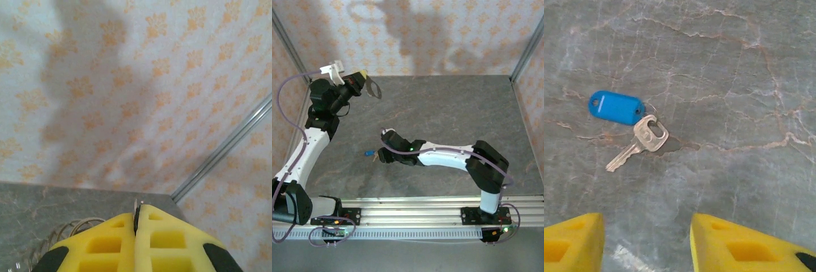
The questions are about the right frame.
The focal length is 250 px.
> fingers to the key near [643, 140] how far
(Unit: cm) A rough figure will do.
9 centimeters
